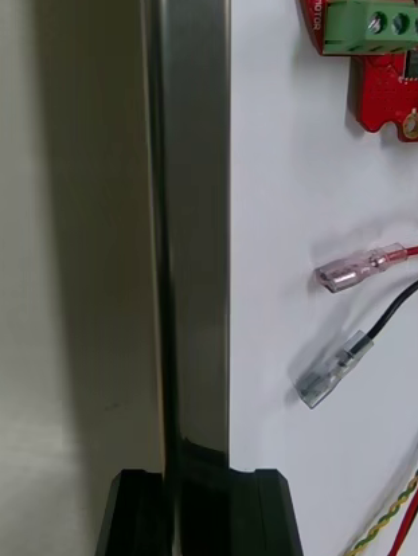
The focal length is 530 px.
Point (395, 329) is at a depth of 6 inches.
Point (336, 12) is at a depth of 4 inches.
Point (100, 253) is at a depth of 4 inches.
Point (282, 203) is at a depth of 5 inches.
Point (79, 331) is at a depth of 4 inches.
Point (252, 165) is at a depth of 5 inches.
